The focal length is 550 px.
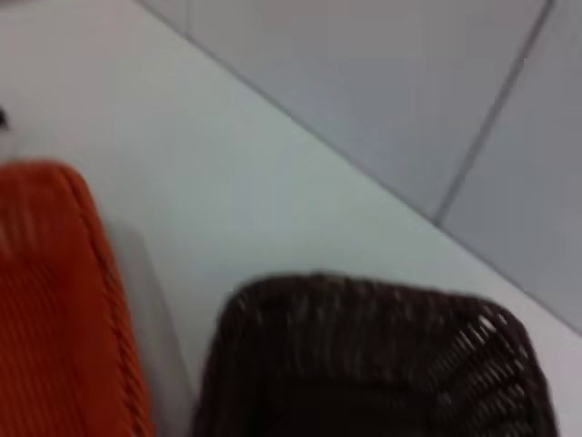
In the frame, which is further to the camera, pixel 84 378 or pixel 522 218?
pixel 522 218

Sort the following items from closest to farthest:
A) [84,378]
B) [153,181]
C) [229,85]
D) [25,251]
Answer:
[84,378], [25,251], [153,181], [229,85]

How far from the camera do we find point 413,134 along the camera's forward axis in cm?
50.7

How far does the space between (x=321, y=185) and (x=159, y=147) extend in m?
0.171

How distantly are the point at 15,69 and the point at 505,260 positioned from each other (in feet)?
1.814

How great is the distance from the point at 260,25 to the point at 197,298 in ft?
1.008

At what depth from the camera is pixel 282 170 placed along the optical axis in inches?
22.21

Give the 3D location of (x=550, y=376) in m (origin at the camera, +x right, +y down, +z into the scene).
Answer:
(0.204, 0.126, 0.448)

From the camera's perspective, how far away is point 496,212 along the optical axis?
48.1 centimetres

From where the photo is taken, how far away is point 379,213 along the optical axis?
1.775 ft

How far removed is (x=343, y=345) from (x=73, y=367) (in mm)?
188

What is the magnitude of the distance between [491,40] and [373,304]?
0.692 ft

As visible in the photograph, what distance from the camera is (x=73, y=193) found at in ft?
1.308

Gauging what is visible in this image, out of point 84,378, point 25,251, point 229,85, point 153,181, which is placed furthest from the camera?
point 229,85

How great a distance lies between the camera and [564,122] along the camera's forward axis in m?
0.394

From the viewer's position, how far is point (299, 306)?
1.180 feet

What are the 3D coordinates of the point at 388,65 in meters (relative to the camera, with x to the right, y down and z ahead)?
(0.081, -0.137, 0.489)

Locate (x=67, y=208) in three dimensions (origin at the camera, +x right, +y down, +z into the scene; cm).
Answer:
(-16.4, -0.8, 39.7)

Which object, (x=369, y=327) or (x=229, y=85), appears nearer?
(x=369, y=327)

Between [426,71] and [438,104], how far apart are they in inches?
1.15

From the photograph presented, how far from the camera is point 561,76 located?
0.379 meters

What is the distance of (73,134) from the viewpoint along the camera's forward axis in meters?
0.563

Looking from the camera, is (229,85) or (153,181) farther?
(229,85)
